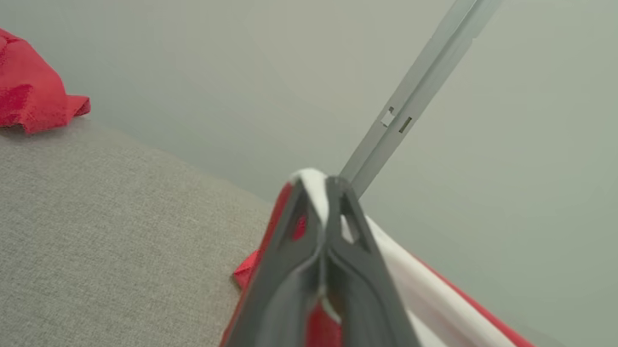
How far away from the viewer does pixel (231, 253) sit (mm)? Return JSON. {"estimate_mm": 357}
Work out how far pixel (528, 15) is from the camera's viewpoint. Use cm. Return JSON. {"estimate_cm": 72.8}
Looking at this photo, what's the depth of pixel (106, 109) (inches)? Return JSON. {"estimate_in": 28.8}
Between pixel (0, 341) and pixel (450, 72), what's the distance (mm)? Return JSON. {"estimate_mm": 745}
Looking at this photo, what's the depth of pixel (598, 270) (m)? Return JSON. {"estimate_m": 0.979}
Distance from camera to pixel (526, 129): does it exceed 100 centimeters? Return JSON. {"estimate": false}
